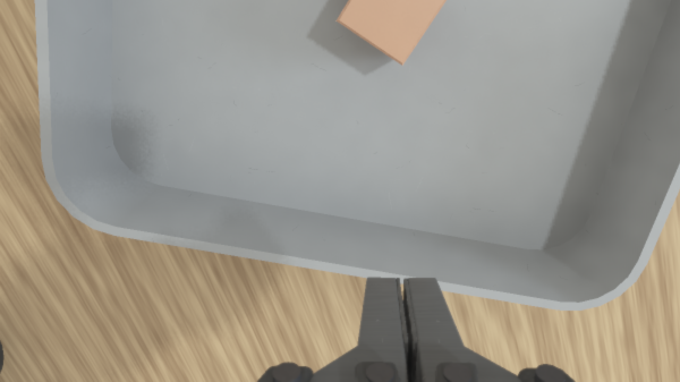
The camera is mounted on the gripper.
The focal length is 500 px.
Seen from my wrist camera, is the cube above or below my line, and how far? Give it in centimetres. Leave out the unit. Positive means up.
6.4
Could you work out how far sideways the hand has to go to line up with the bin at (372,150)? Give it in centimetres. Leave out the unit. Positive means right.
-0.3
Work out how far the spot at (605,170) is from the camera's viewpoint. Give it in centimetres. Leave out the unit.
26.5
